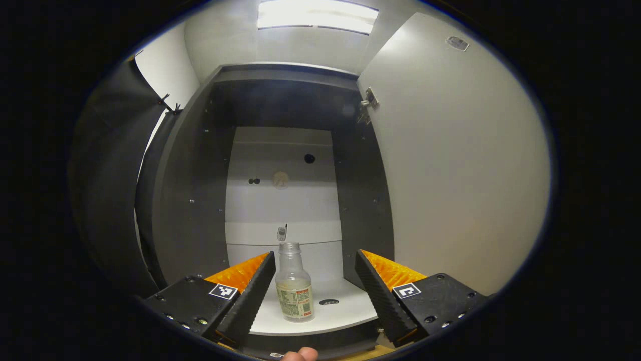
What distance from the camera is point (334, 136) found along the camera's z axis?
0.549 metres

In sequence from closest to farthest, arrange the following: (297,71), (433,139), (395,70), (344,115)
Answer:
(433,139), (395,70), (297,71), (344,115)

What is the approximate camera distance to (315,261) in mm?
438

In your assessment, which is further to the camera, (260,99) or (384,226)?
(260,99)

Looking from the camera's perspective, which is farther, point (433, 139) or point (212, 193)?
point (212, 193)

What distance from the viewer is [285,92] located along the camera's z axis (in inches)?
13.18

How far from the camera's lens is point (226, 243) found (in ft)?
1.243

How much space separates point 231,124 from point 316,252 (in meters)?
0.536

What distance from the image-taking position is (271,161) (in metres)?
0.500

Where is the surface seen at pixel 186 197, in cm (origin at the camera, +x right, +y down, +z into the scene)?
(-22.8, 3.1, 20.5)

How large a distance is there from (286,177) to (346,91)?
33.6 cm

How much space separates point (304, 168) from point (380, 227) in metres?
0.332

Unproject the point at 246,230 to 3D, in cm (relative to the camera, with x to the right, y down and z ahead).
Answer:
(-21.1, 16.1, 41.3)

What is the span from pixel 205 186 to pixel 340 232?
16.10 inches

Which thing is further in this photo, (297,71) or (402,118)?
(297,71)

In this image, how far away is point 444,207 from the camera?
0.491ft

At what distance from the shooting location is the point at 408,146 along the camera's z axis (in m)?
0.211

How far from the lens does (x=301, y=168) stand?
0.520 meters

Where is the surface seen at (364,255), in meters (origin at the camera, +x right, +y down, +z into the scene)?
(0.041, 0.077, 0.129)

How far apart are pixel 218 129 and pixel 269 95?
0.167 m

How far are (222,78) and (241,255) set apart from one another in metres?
0.537

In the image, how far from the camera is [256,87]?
0.300 metres

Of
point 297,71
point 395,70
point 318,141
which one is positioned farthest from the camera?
point 318,141
